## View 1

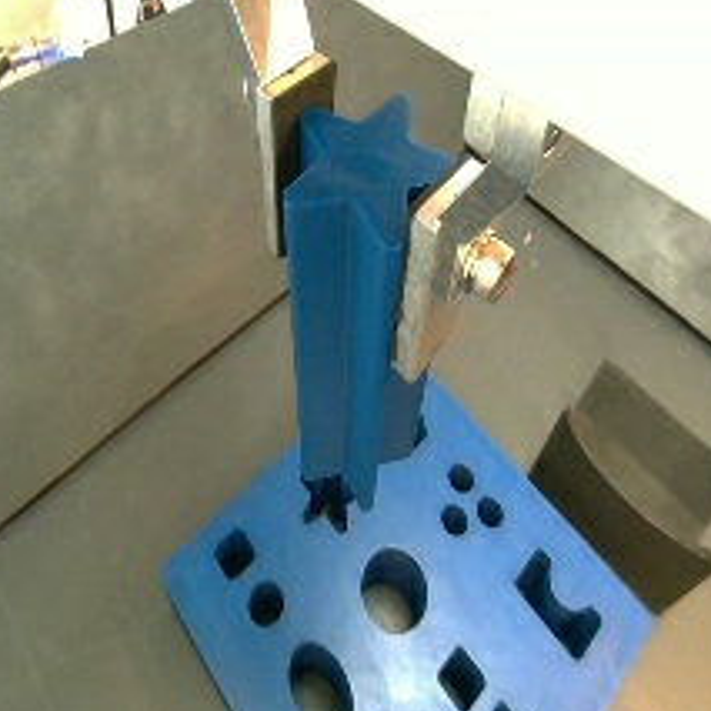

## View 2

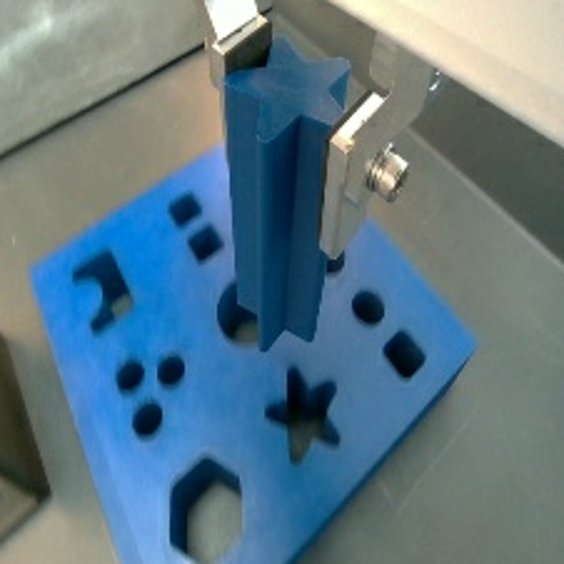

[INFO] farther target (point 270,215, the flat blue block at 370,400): the flat blue block at 370,400
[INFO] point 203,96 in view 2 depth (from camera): 0.444 m
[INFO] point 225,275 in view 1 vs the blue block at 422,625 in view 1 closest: the blue block at 422,625 in view 1
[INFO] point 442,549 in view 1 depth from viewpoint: 0.348 m
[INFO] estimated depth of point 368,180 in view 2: 0.117 m
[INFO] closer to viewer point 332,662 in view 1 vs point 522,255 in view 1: point 332,662 in view 1
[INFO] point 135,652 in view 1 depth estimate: 0.339 m
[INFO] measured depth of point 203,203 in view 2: 0.308 m
